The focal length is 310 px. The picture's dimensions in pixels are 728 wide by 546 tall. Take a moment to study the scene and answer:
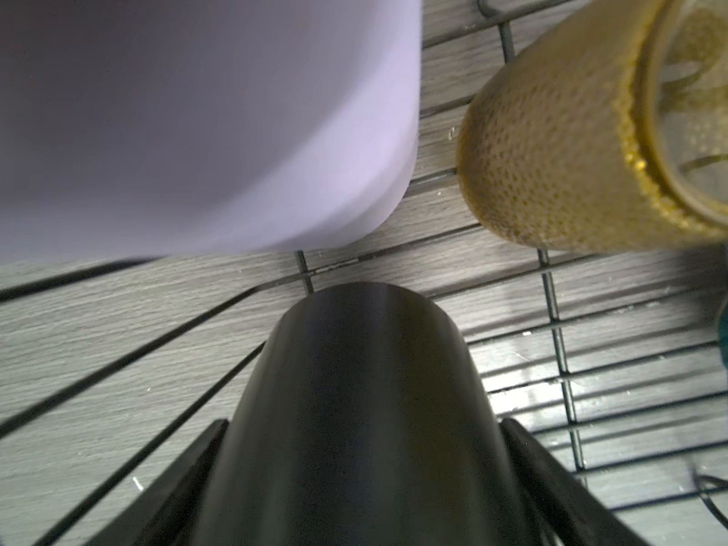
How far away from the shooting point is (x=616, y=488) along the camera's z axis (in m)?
0.186

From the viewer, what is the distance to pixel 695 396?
0.172 meters

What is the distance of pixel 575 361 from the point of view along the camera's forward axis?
170 mm

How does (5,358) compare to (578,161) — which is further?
(5,358)

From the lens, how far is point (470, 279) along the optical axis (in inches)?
6.42

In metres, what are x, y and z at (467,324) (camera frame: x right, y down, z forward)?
(0.057, 0.026, 0.168)

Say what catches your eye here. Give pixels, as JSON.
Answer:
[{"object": "black mug", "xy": [362, 401]}]

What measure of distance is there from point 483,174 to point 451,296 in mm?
72

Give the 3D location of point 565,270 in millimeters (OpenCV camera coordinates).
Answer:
(105, -1, 161)

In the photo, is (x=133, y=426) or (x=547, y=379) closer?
(x=547, y=379)

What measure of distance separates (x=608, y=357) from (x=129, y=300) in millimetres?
268

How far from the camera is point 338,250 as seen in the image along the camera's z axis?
6.37 inches

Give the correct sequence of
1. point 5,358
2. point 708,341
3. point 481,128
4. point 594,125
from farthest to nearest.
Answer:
point 5,358, point 708,341, point 481,128, point 594,125

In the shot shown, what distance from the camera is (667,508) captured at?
0.188 m

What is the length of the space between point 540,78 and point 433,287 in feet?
0.339

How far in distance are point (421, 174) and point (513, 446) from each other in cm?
11.4

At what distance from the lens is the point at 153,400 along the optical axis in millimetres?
185

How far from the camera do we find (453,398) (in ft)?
0.250
